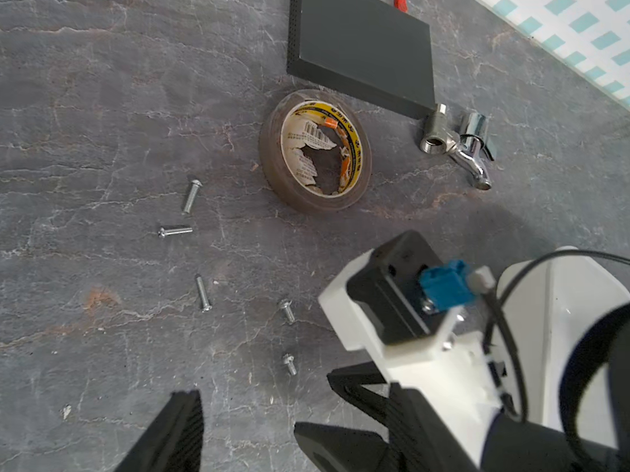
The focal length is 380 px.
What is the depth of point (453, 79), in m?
0.456
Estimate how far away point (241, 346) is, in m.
0.265
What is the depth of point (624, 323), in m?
0.104
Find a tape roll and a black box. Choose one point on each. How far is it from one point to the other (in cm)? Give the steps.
Tape roll: at (312, 122), depth ≈ 33.4 cm
Black box: at (358, 46), depth ≈ 35.8 cm
Difference across the image ≈ 8.4 cm
Depth difference = 35.8 - 33.4 = 2.4 cm
Distance = √(difference across the image² + depth difference²) = √(8.4² + 2.4²) = 8.7 cm
